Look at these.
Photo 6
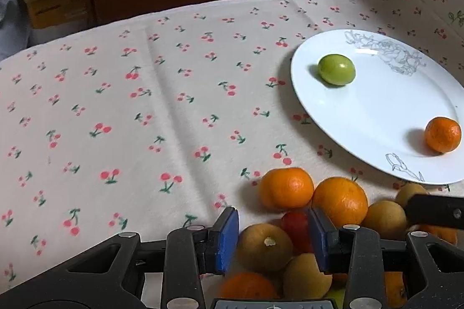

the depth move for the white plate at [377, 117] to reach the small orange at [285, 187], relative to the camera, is closer
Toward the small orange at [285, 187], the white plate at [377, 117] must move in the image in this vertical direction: down.
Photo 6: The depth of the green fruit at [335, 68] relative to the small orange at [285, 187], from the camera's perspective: farther.
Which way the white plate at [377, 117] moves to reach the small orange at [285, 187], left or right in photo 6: left.
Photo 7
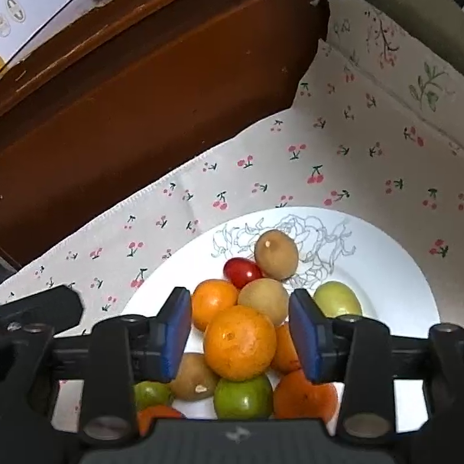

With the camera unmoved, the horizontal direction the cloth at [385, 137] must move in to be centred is left.
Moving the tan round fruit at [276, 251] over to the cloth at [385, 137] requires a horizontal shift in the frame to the right.
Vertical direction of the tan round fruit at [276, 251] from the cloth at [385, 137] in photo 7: down
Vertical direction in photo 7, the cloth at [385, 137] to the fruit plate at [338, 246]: down.
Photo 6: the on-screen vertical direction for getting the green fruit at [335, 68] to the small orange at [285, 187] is down
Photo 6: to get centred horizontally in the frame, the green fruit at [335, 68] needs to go left.
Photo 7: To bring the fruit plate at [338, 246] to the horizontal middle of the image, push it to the left.
